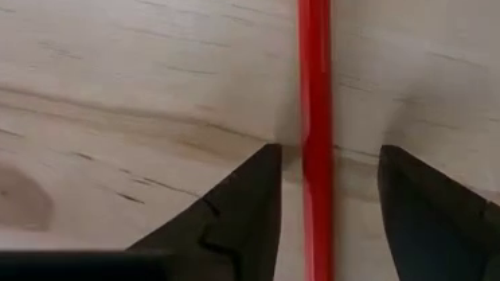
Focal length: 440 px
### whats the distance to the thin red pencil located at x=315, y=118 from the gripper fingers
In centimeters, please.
1.4 centimeters

